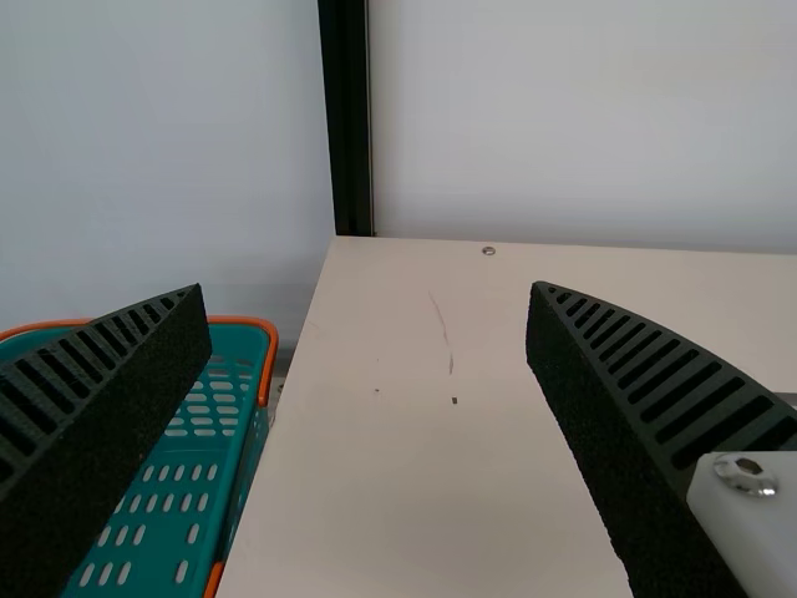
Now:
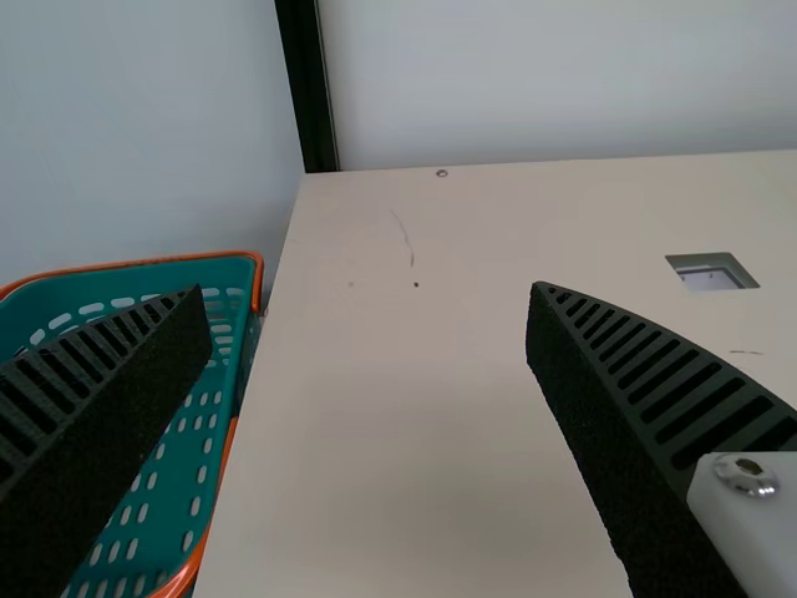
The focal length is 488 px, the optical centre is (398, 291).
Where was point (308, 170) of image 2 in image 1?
[339, 232]
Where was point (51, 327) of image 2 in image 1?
hidden
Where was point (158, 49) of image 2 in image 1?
[190, 89]
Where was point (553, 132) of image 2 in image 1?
[616, 213]
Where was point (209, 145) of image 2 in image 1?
[235, 193]
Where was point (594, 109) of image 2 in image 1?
[666, 192]
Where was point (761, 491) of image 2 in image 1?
on the gripper
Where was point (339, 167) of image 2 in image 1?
[374, 233]
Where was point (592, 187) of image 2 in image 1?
[661, 286]
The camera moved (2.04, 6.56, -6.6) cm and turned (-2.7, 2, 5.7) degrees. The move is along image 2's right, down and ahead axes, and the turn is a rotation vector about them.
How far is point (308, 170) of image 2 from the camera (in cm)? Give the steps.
Same point in image 1: (339, 232)
Lens distortion: small
With the camera's turn undone = (339, 232) rotated by (2.7, -2, -5.7) degrees = (314, 215)
Parallax in y = 215 - 170 = 45 px
Pixels from centre = 215 - 291 = -76 px
Depth = (focal length · move down - pixels from centre · move ahead) / parallax = (488 · 6.56 - (-76) · (-6.6)) / 45 = (3201.28 - 501.6) / 45 = 2699.68 / 45 = 60.0 cm
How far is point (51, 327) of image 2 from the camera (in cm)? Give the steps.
Same point in image 1: hidden, so can't triangulate
Depth by eye ≈ 52.9 cm
